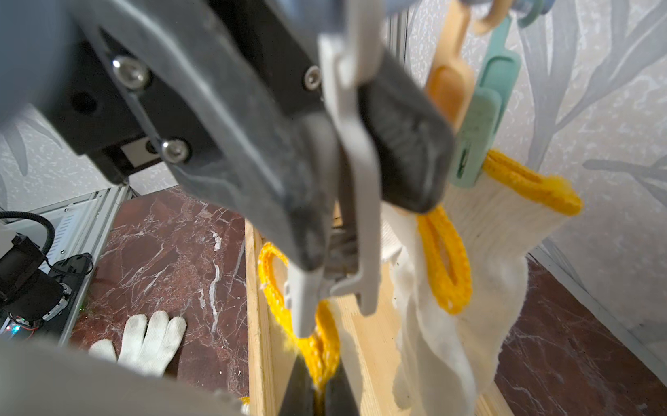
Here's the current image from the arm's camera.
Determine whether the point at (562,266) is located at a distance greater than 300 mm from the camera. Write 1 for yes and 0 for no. 1
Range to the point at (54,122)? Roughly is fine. It's about 7 cm away.
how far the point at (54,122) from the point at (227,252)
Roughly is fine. ~43 cm
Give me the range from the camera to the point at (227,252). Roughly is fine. Its depth is about 48 cm.
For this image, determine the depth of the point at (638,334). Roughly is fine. It's about 35 cm away.
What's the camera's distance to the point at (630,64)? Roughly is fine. Maybe 29 cm.
